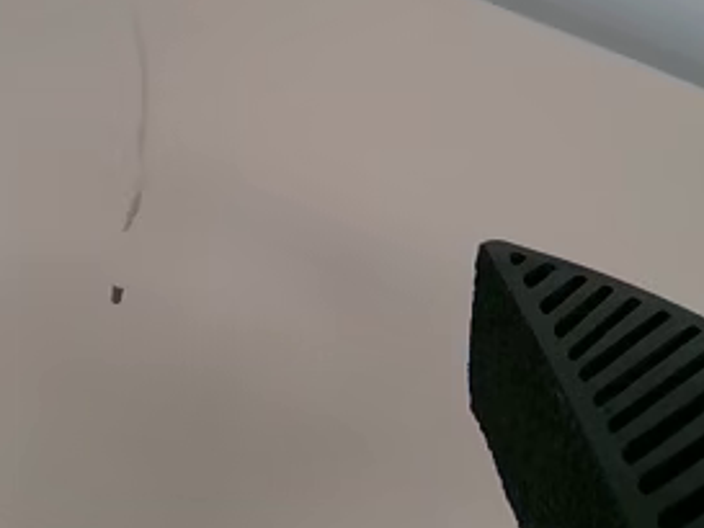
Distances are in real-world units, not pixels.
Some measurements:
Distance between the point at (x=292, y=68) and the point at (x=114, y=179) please 10cm
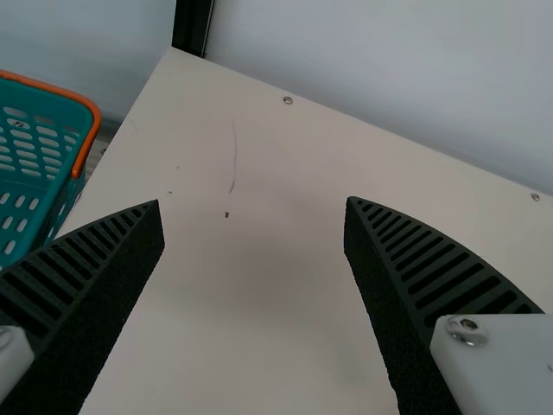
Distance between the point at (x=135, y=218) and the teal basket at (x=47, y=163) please 45cm
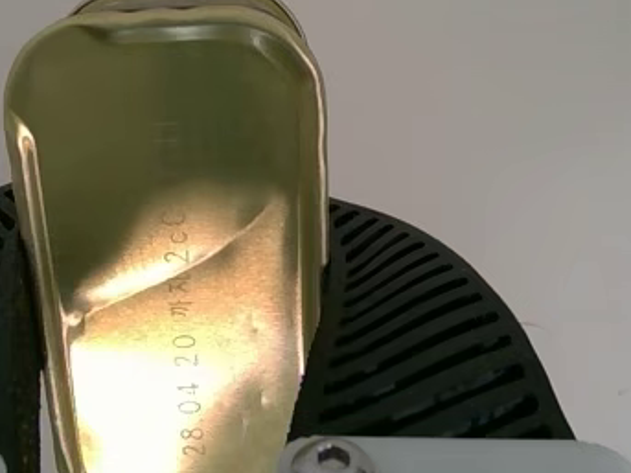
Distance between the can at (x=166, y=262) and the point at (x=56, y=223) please 2cm
